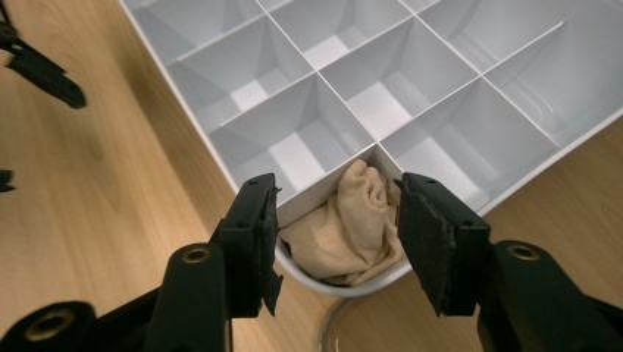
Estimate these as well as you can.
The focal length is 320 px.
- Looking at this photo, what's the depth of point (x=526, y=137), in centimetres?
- 18.7 cm from the camera.
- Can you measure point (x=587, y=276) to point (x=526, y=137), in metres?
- They're about 0.099 m apart.
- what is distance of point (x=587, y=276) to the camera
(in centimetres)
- Its depth is about 19.9 cm.
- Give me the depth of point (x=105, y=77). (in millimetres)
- 283 mm, roughly.
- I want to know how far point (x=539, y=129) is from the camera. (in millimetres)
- 177 mm or so.
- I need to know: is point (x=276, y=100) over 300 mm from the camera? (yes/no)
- No
